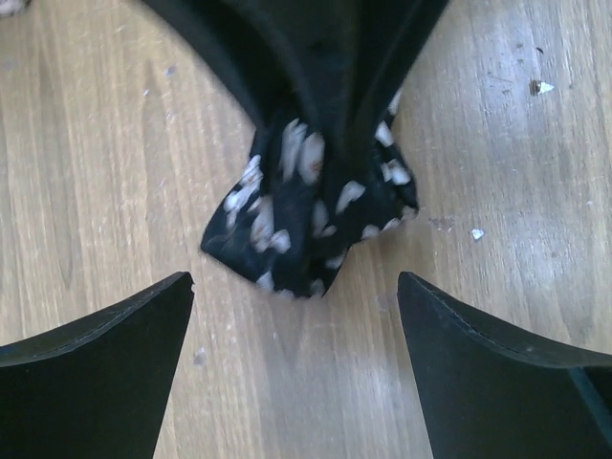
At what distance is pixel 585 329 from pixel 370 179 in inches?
4.88

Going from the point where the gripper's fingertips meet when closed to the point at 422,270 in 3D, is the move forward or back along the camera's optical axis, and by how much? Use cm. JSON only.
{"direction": "forward", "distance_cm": 3.3}

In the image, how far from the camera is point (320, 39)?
0.076m

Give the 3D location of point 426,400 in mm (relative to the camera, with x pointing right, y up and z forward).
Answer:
(36, -51, 114)

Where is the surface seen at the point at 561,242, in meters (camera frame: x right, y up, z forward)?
(0.113, -0.004, 0.165)

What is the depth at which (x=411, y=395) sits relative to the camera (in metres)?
0.185

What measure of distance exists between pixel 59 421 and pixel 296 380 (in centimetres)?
14.3

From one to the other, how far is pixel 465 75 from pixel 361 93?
97 mm

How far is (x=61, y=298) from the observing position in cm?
24.4

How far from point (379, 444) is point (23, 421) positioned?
171mm

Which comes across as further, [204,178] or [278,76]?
[204,178]

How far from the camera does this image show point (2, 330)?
0.259 m

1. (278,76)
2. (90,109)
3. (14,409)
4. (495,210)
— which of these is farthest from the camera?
(90,109)

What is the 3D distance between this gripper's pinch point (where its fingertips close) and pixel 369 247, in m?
0.055

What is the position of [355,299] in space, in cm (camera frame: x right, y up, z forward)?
(2.4, -3.3, 19.1)

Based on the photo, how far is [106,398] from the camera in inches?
3.45

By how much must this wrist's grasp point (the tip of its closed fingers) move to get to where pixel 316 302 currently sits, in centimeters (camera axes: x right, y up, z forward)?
(1.0, -1.7, 4.8)

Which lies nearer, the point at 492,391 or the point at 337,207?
the point at 492,391

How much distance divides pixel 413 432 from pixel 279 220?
13.3 centimetres

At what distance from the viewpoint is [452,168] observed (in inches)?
6.94

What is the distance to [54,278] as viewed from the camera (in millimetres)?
245

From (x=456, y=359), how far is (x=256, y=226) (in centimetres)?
8.3

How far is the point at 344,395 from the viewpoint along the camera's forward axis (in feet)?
0.638

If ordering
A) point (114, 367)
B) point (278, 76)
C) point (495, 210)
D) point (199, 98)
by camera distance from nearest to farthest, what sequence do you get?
point (114, 367) → point (278, 76) → point (495, 210) → point (199, 98)

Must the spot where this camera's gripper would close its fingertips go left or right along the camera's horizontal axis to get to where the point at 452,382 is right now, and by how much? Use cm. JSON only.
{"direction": "right", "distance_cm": 4.2}

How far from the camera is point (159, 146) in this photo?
0.219 metres
